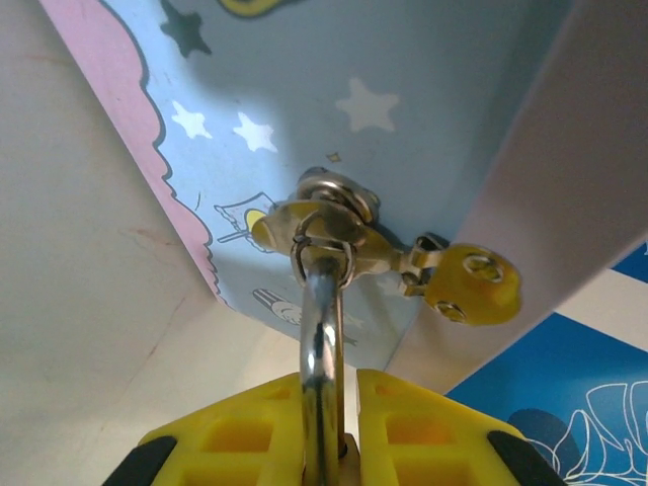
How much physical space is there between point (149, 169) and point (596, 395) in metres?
0.707

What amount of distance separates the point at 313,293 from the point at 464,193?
0.091ft

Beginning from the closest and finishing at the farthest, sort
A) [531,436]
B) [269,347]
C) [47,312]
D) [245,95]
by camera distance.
1. [245,95]
2. [47,312]
3. [269,347]
4. [531,436]

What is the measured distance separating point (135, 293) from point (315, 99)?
75 mm

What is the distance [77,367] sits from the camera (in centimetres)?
9.0

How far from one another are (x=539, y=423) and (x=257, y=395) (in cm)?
63.2

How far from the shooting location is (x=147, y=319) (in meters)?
0.108

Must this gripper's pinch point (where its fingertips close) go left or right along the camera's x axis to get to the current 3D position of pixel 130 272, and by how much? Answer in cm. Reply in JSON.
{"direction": "left", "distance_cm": 4.8}

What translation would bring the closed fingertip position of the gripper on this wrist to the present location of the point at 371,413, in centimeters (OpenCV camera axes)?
(0.7, -0.5, -2.4)

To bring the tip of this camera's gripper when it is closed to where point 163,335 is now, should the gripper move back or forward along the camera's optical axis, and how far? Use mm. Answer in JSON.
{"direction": "forward", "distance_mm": 25}

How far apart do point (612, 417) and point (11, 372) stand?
0.720 m

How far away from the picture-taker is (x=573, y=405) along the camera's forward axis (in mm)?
577

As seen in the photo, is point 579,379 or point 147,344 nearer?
point 147,344

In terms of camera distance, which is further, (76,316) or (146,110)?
(76,316)

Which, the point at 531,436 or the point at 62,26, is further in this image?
the point at 531,436

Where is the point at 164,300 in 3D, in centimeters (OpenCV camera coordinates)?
(-4.5, 1.6, 11.2)

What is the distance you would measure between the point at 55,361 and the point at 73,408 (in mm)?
18

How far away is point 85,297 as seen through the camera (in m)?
0.084

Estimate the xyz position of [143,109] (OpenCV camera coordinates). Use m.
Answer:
(-0.028, -0.021, 0.062)

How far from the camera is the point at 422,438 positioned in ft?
0.229

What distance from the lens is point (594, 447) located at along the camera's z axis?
55.4 centimetres

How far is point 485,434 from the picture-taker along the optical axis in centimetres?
6.2

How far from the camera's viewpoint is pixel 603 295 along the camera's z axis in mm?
640

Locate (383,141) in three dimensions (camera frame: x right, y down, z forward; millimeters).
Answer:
(7, -12, 48)

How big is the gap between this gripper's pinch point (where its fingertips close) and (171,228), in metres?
0.057

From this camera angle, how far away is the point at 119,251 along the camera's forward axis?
8.8 cm

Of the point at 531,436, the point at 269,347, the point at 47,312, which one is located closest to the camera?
the point at 47,312
